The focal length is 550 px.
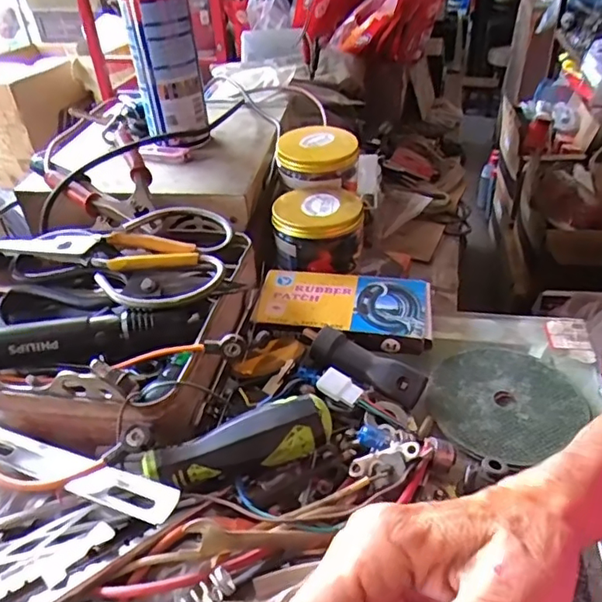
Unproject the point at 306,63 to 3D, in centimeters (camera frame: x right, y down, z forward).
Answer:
(0.8, -38.0, 88.5)

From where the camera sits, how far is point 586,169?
2.01 metres

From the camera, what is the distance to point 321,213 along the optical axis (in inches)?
19.45

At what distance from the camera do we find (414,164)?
36.07 inches

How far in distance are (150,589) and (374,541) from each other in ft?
0.46

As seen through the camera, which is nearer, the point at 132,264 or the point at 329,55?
the point at 132,264

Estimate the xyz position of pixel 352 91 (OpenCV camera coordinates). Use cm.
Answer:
(8.6, -34.7, 92.0)

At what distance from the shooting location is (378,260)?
1.792 ft

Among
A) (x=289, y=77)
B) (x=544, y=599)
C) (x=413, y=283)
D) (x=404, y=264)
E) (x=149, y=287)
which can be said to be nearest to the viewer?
(x=544, y=599)

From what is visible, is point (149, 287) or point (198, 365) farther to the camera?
point (149, 287)

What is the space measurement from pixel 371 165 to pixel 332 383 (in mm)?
432

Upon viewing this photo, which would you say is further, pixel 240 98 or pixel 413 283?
pixel 240 98

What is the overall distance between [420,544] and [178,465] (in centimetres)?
16.5

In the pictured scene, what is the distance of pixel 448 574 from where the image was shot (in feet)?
0.59

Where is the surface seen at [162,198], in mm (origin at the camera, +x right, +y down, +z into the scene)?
(-129, -95, 514)

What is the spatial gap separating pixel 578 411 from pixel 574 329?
0.09 meters

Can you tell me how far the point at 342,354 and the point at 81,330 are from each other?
18.0 centimetres

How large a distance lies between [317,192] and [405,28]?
677 mm

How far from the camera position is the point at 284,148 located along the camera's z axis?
0.55 meters

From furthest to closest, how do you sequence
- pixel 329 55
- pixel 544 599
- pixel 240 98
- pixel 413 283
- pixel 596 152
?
pixel 596 152 → pixel 329 55 → pixel 240 98 → pixel 413 283 → pixel 544 599

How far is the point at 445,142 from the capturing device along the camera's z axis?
1.04 m

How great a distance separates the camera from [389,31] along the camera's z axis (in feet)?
3.35

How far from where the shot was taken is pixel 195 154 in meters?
0.59
